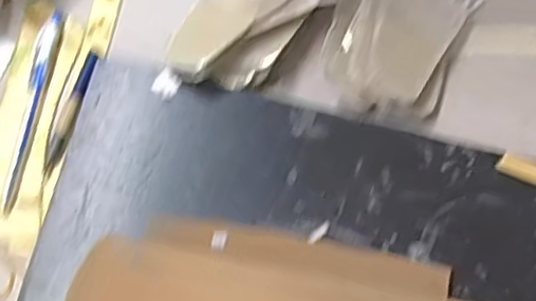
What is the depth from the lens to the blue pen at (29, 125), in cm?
42.8
